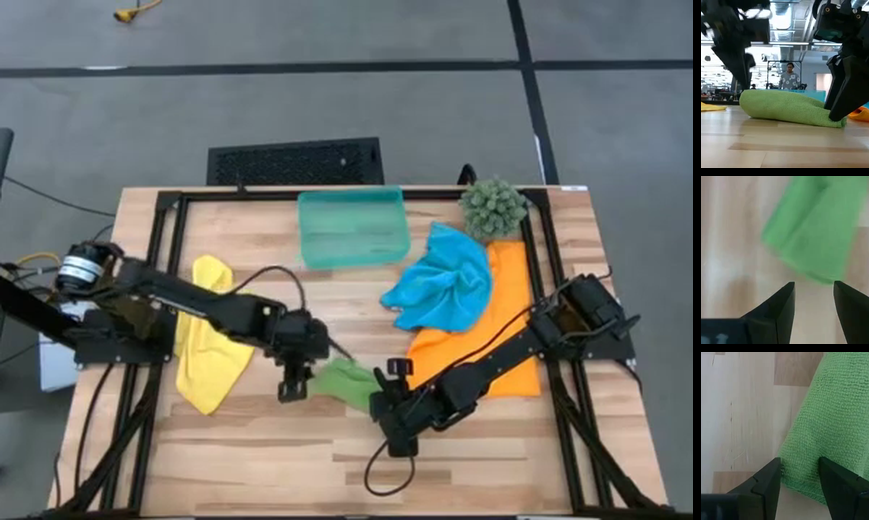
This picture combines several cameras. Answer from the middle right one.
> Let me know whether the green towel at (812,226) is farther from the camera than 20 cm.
no
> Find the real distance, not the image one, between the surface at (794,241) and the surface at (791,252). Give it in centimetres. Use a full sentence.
Going straight from the surface at (794,241) to the surface at (791,252) covers 1.2 cm.
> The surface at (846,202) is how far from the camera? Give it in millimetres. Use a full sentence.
The surface at (846,202) is at a depth of 171 mm.
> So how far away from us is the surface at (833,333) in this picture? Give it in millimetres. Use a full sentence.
The camera is separated from the surface at (833,333) by 162 mm.
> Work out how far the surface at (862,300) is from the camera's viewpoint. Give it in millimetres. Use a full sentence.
The surface at (862,300) appears at a camera distance of 71 mm.
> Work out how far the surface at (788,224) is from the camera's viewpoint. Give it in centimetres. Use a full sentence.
Measured from the camera, the surface at (788,224) is 16.4 cm away.
